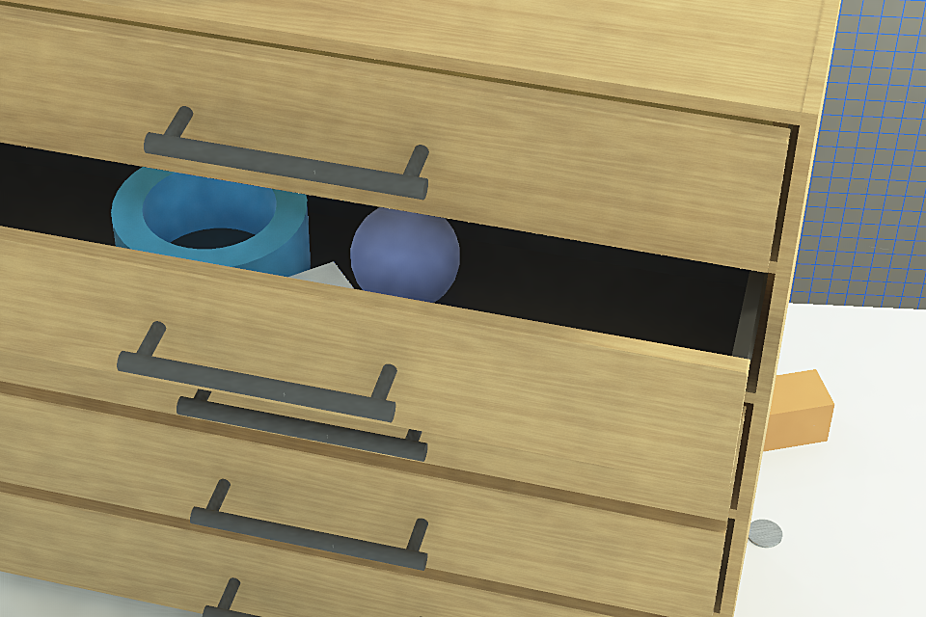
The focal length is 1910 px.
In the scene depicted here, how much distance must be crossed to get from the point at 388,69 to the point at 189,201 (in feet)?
0.705

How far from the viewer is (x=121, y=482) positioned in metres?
1.225

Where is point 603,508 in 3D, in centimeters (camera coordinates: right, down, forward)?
(8.3, 11.9, 113.2)

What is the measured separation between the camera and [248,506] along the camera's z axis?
1.209 metres

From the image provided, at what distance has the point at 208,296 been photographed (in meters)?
0.999

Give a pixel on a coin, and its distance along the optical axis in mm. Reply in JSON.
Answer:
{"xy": [765, 533], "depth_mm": 1367}

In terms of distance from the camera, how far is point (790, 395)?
141.8cm

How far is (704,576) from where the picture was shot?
1147 mm

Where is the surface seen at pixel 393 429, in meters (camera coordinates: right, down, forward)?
(-0.041, 0.071, 1.129)

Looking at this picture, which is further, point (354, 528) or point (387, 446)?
point (354, 528)

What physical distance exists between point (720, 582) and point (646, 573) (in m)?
0.068

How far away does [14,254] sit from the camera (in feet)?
3.329

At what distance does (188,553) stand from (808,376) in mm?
487

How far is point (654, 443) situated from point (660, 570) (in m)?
0.186

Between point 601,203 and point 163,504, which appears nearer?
point 601,203

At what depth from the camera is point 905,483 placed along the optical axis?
1.408 meters

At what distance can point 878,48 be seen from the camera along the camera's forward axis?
1690 mm

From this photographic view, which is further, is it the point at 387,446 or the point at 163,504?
the point at 163,504
